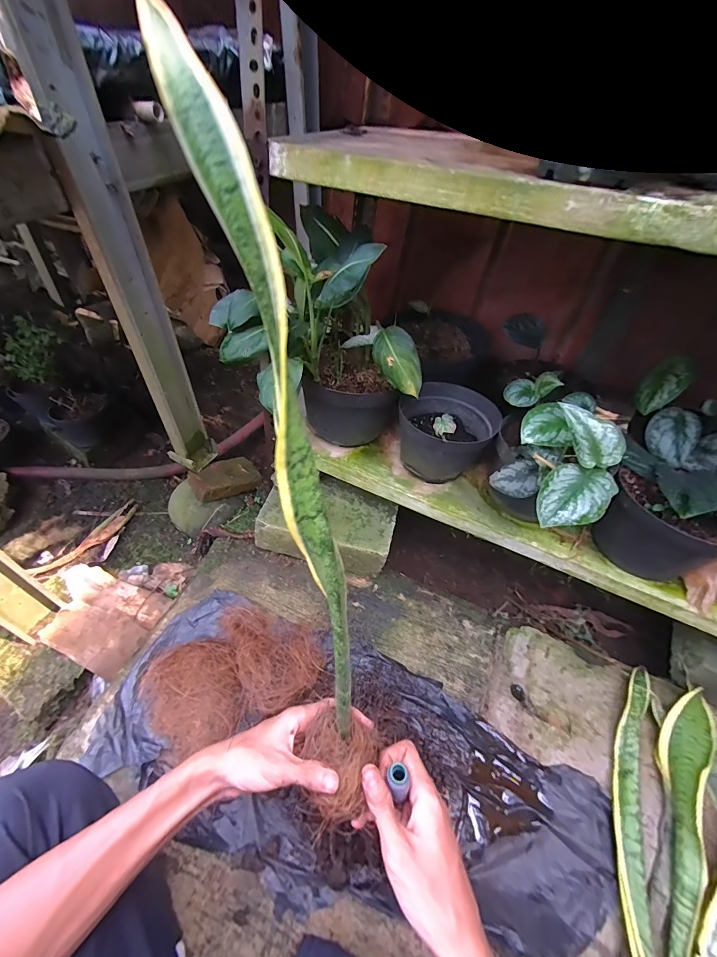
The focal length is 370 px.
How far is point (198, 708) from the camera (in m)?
0.543
